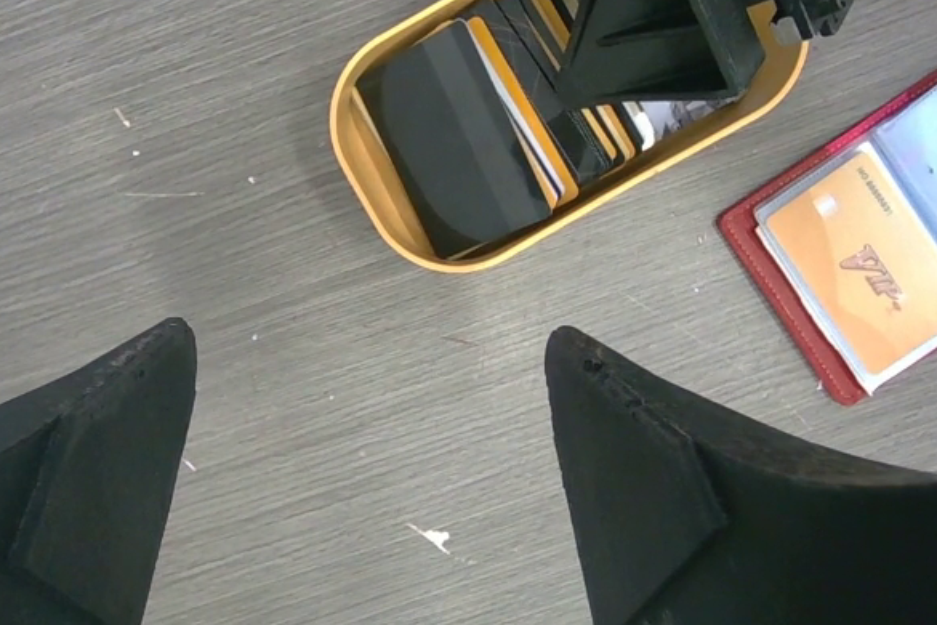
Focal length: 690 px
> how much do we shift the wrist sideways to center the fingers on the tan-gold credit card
Right 20.7 centimeters.
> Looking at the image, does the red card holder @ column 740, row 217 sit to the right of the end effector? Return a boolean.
True
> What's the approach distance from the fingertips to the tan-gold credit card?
11.7 centimeters.
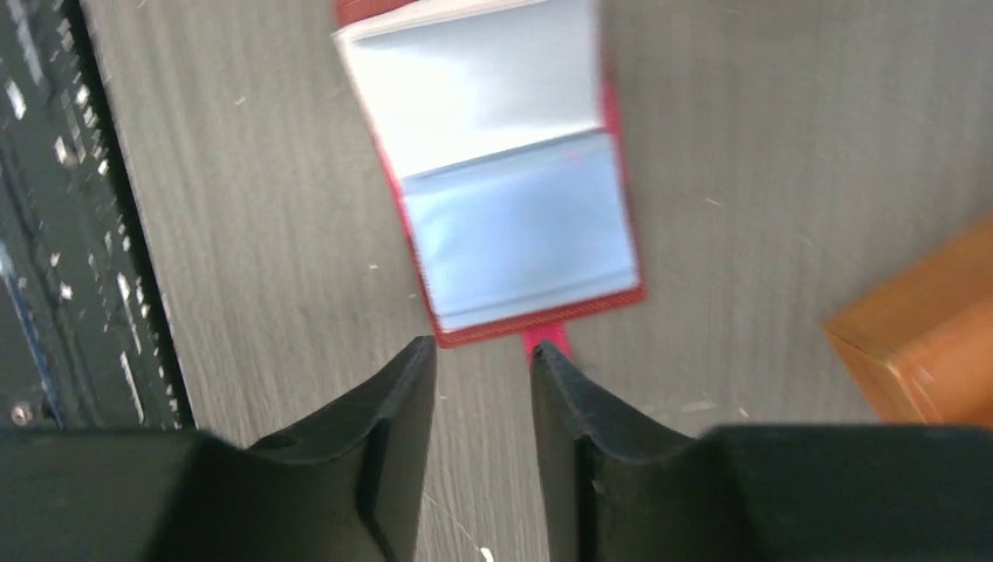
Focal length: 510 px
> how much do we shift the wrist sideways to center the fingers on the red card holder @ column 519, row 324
Right 1.7 centimeters.
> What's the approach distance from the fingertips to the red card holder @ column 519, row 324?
5.8 centimeters.
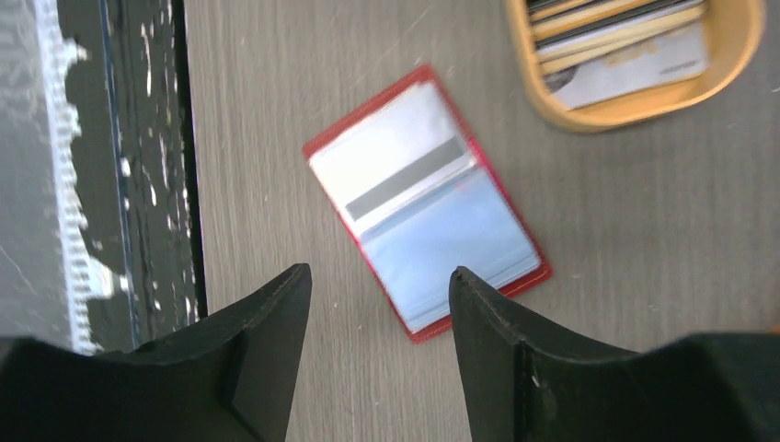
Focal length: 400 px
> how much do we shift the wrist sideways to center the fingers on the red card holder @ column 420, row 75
Right 2.7 centimeters.
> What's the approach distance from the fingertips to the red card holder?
15.8 centimeters.
